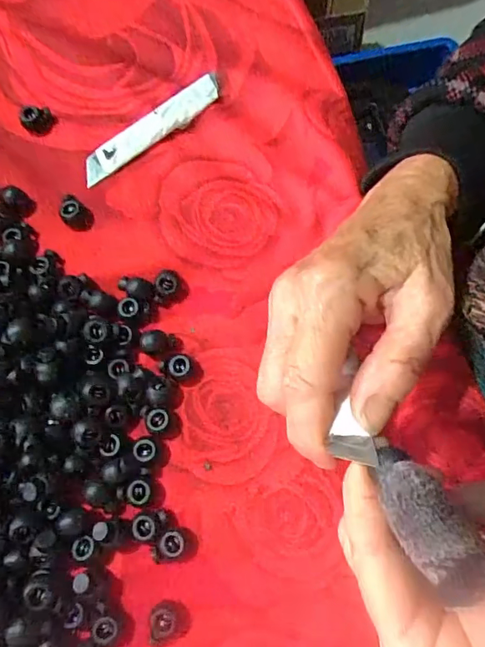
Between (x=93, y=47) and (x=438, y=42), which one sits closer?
(x=93, y=47)

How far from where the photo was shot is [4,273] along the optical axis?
266 mm

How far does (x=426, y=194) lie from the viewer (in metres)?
0.217

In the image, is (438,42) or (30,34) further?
(438,42)

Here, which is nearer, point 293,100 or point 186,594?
point 186,594

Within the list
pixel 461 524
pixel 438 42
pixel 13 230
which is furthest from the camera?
pixel 438 42

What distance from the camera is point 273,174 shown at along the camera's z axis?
295 mm

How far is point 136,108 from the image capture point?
0.315m

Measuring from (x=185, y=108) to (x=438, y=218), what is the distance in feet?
0.587

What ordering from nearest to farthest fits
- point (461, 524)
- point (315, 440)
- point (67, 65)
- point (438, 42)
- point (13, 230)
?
point (461, 524) → point (315, 440) → point (13, 230) → point (67, 65) → point (438, 42)

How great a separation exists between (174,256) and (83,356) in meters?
0.077

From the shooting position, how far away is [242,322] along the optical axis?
0.909 feet

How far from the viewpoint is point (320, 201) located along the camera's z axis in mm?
283

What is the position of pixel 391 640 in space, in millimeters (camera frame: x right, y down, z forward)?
(51, 107, 166)

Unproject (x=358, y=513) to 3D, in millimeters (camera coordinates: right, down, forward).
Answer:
(43, 70, 182)

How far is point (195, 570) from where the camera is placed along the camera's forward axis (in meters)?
0.244

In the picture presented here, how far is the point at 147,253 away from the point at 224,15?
0.182 m

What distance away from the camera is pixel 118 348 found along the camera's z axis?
0.884ft

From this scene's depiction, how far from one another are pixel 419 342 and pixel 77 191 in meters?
0.222

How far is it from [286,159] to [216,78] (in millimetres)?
75

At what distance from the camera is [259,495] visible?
0.831 feet

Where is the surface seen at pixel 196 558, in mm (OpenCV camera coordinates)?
(-23, 118, 245)
